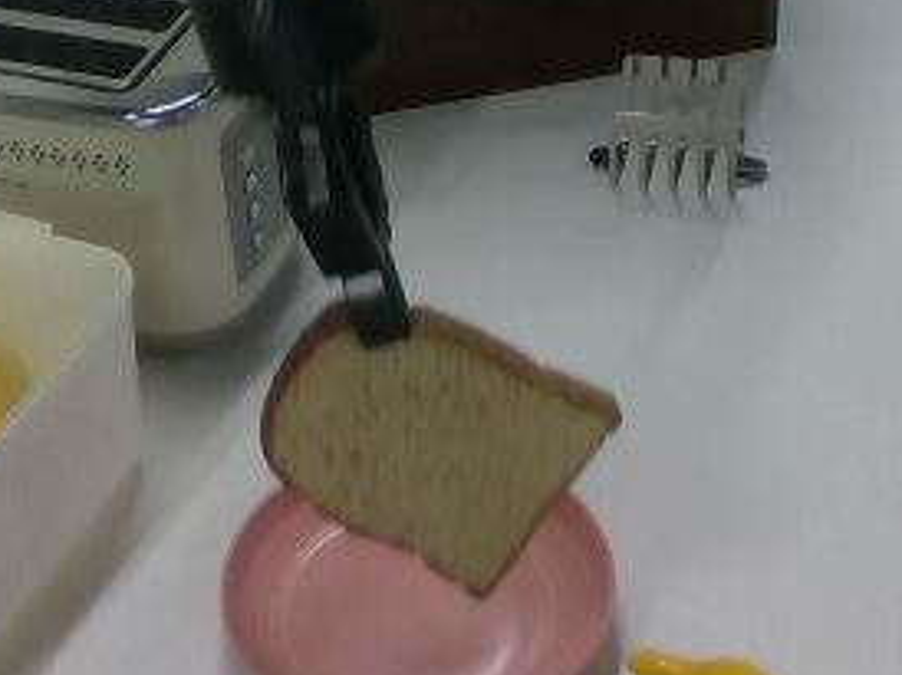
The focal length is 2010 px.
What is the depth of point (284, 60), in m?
0.802
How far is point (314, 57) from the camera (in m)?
0.803
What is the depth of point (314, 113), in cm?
80.8
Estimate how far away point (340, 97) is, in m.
0.847
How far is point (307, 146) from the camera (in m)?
0.810
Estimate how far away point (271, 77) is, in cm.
80.6
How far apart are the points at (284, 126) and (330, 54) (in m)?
0.035
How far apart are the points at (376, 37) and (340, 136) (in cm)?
4.3
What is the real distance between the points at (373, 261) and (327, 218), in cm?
3.8
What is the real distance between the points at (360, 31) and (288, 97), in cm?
4.0
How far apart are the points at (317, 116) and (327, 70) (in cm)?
1.9
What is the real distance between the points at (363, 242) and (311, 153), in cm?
4.3
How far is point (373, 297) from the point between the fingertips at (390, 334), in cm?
3.1
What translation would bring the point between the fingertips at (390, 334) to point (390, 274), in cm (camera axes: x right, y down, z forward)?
-0.1, -2.8, -2.0
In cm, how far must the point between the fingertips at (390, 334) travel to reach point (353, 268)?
5.9
